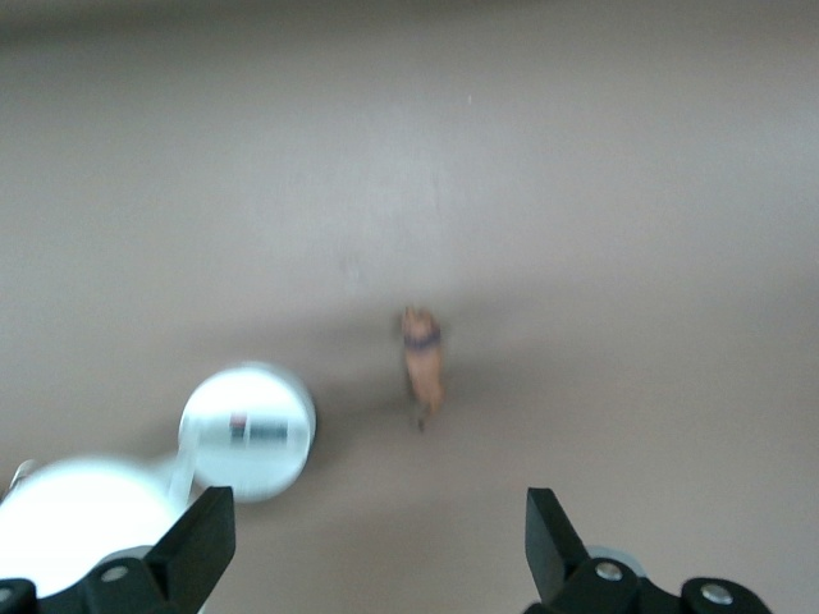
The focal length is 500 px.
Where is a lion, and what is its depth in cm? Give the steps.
Position in the image: (422, 365)
Endpoints: (406, 368), (442, 365)
Apparent size = sqrt((442 - 406)^2 + (368 - 365)^2) = 36 px
Actual size ≈ 3.2 cm
Depth = focal length * actual size / apparent size = 500 * 3.2 / 36 = 44.4 cm
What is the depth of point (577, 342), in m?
0.496
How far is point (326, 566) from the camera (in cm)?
51.0
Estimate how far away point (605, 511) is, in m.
0.521
